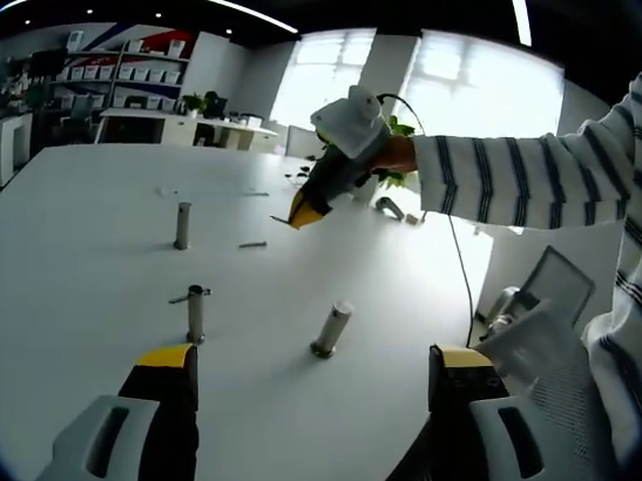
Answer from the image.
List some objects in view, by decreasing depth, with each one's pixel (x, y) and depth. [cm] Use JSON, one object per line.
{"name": "white storage bin", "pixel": [170, 78], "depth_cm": 354.0}
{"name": "white storage bin", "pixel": [176, 47], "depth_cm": 323.8}
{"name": "green potted plant", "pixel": [194, 103], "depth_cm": 262.4}
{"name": "white desk", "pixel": [174, 129], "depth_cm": 231.7}
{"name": "metal cylinder", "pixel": [182, 234], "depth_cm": 31.6}
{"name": "metal cylinder", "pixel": [324, 346], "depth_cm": 23.8}
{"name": "metal cylinder", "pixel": [195, 292], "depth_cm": 18.0}

